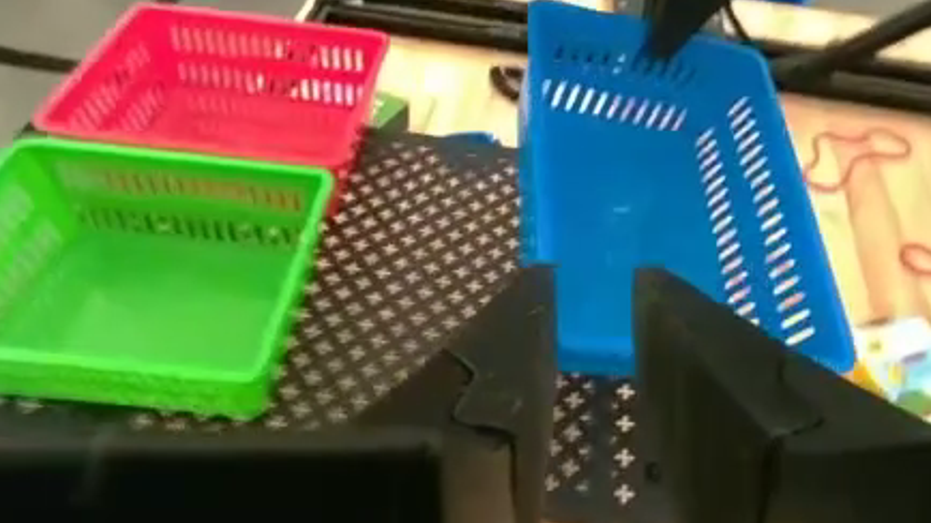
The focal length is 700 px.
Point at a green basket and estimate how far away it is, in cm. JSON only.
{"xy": [101, 281], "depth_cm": 33.9}
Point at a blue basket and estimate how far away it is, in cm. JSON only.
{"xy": [659, 163], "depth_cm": 32.5}
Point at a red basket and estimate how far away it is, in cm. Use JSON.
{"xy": [200, 80], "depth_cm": 43.2}
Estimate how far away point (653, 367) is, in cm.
9.0
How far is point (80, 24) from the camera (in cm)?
202.5
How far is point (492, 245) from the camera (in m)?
0.382
